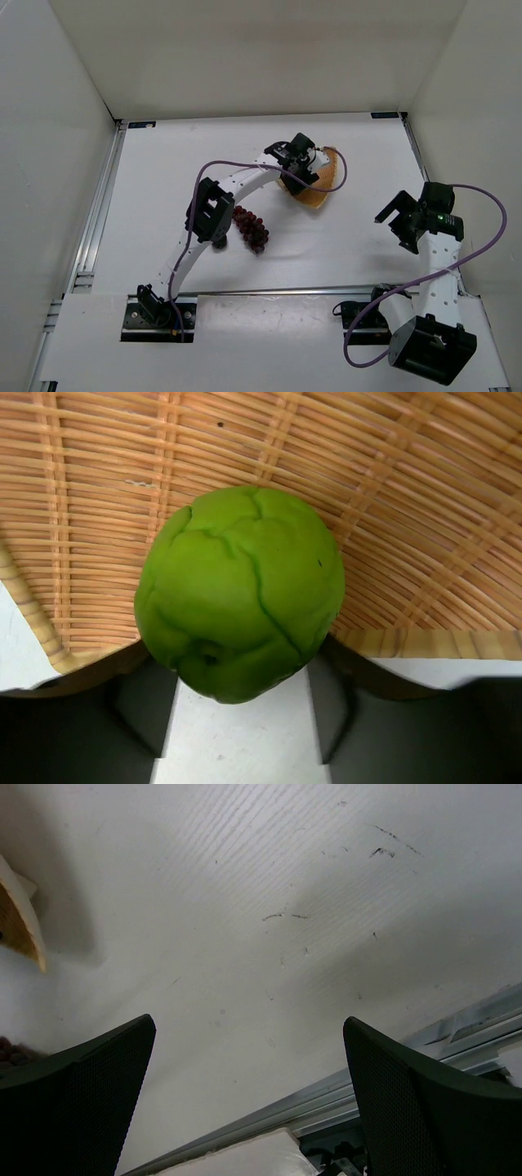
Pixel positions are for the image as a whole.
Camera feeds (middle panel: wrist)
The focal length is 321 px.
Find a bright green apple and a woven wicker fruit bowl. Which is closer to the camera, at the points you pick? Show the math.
Bright green apple: pixel (241, 592), depth ≈ 8.4 cm
Woven wicker fruit bowl: pixel (391, 490), depth ≈ 11.6 cm
Depths: 8.4 < 11.6
Closer: bright green apple
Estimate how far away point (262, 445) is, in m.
0.114
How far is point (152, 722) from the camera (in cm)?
10.7
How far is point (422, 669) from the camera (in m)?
0.168
